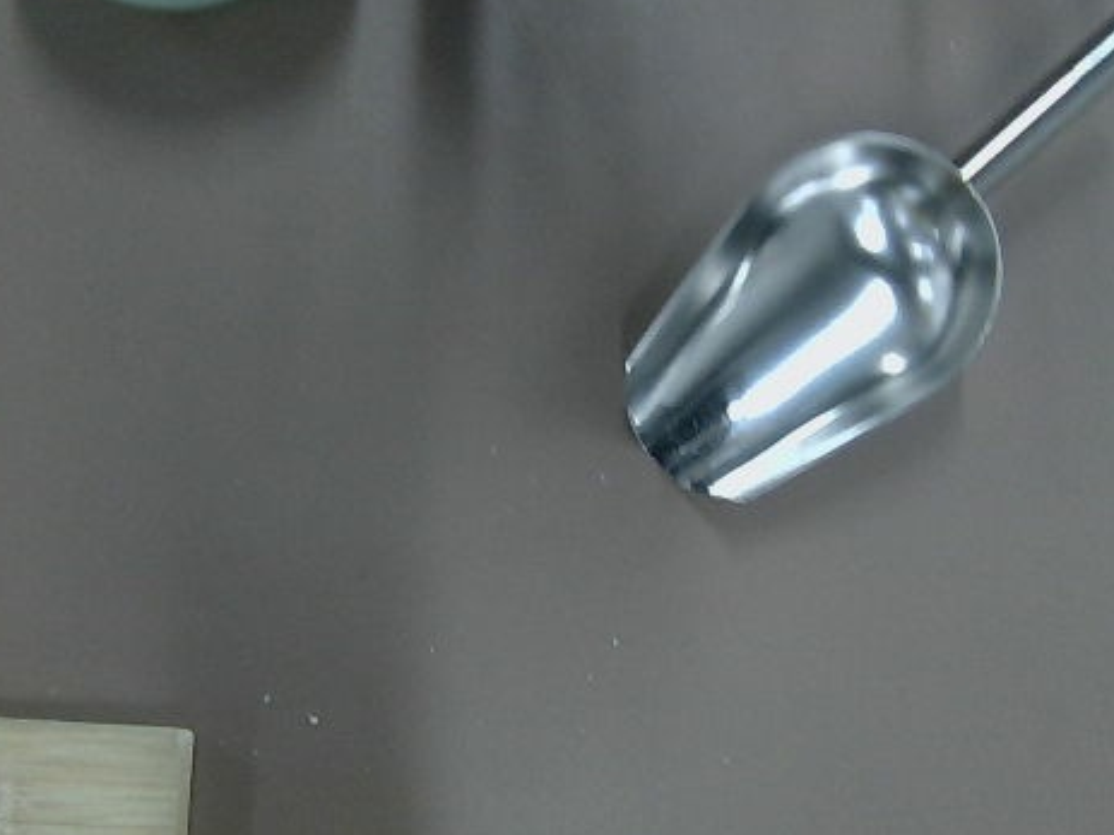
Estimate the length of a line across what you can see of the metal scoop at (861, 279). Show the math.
True size ≈ 22.7 cm
Edge pixels: (675, 477), (1074, 53)
Size in pixels = sqrt((1074 - 675)^2 + (477 - 53)^2) = 582 px
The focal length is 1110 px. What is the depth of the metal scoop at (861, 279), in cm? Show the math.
Depth = focal length * true size / size in pixels = 1110 * 22.7 / 582 = 43.3 cm
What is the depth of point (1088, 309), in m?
0.45
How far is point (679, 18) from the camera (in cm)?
45.0
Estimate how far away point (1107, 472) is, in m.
0.44
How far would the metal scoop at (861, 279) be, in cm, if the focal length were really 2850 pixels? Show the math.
Depth = focal length * true size / size in pixels = 2850 * 22.7 / 582 = 111.2 cm
